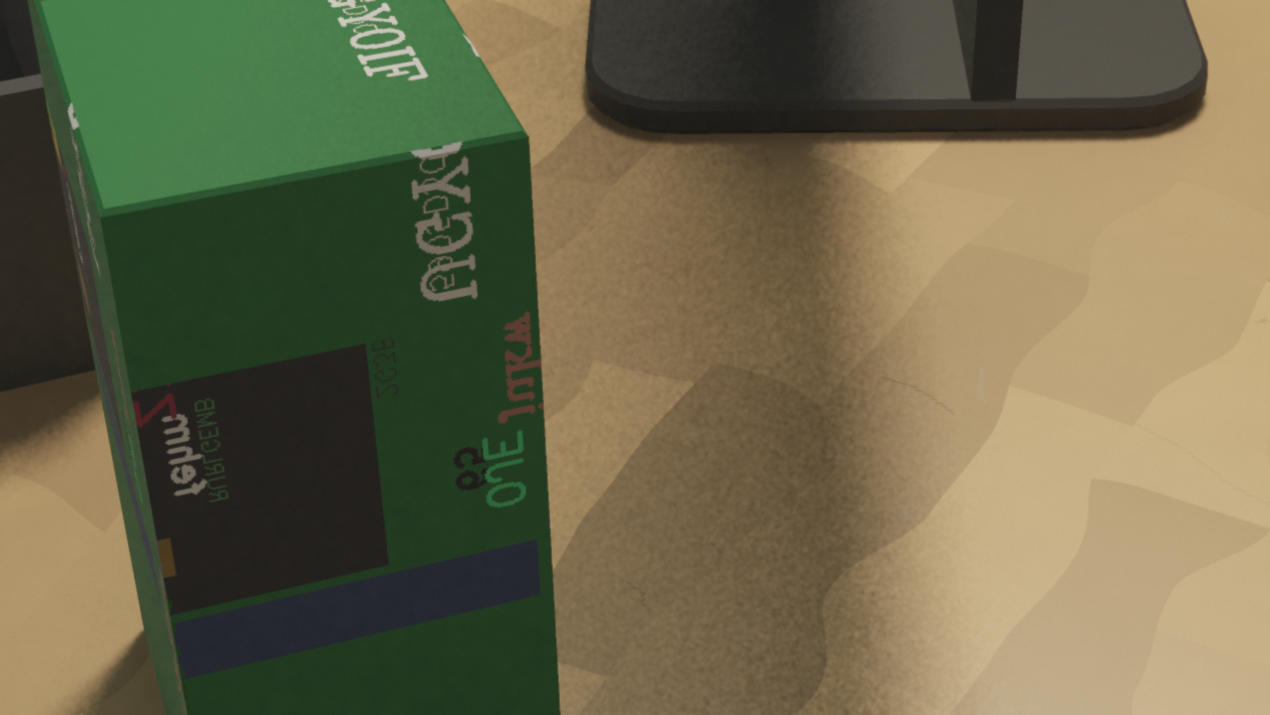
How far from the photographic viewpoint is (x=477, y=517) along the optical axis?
383 mm

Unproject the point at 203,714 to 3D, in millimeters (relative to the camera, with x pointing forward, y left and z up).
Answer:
(387, 69, -57)

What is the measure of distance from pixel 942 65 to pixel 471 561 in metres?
0.312

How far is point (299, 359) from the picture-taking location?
35.6 centimetres

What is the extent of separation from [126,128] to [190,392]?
39 millimetres

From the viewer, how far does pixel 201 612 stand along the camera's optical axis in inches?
14.79

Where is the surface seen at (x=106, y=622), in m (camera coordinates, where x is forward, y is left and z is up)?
(0.493, 0.108, -0.054)

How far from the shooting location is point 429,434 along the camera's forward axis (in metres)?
0.371

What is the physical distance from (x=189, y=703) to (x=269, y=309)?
0.074 meters

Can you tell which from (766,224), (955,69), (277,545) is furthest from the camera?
(955,69)

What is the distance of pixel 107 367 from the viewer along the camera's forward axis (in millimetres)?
405

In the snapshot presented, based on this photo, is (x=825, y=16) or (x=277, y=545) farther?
(x=825, y=16)

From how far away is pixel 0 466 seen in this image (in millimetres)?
537

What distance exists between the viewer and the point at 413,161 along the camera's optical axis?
1.128 ft

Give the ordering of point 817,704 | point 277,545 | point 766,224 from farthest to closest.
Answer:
point 766,224, point 817,704, point 277,545

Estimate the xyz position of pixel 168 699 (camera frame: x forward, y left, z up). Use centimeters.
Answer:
(44.6, 8.6, -6.3)

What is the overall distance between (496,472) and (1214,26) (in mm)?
383

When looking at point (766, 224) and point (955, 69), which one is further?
point (955, 69)

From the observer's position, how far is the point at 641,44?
671 millimetres

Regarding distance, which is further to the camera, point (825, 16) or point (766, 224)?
point (825, 16)

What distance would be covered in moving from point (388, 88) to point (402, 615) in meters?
0.087

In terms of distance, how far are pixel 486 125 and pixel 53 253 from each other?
0.739 ft

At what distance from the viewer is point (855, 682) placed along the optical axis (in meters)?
0.474
